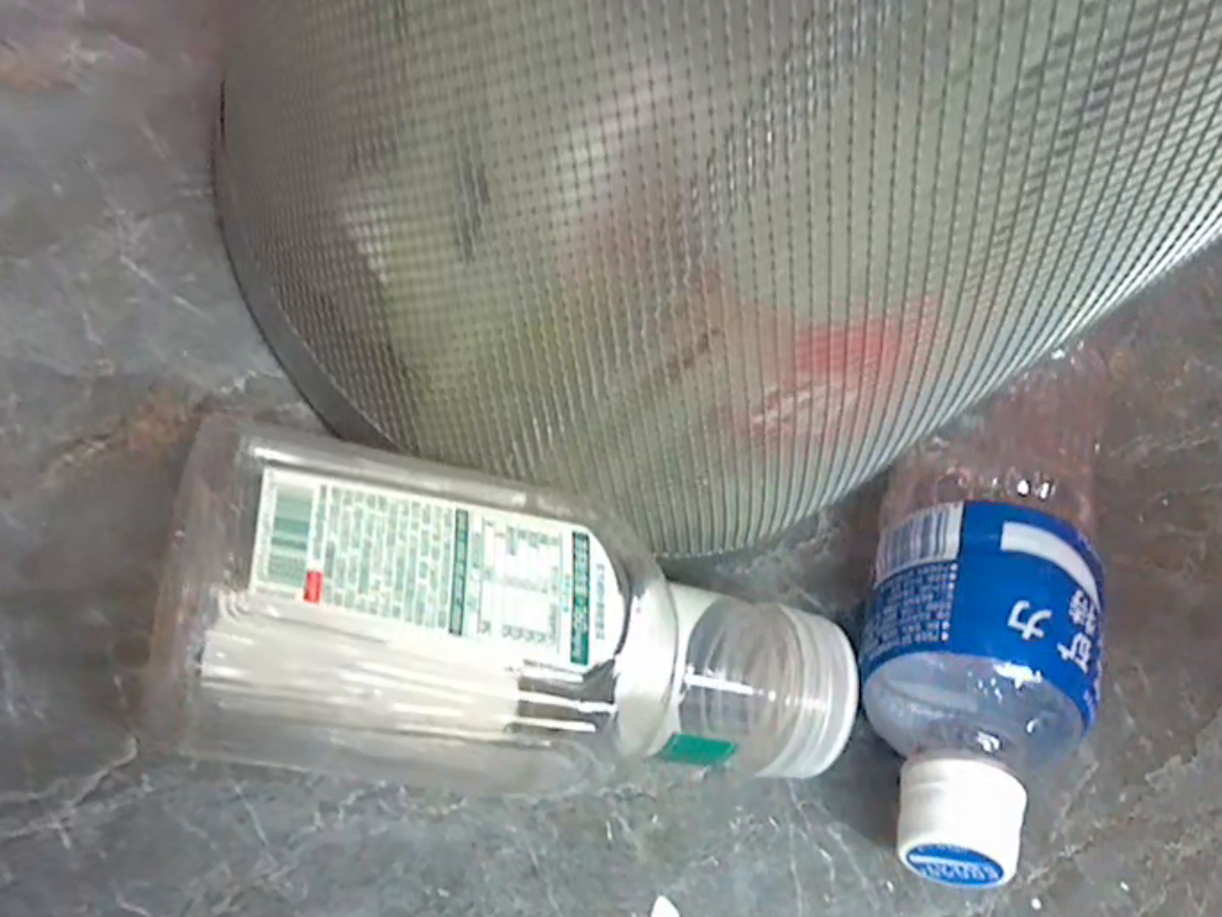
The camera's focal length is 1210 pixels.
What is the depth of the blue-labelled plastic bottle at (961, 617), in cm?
31.3
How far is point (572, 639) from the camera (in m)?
0.253
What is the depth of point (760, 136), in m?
0.194
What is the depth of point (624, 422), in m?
0.265
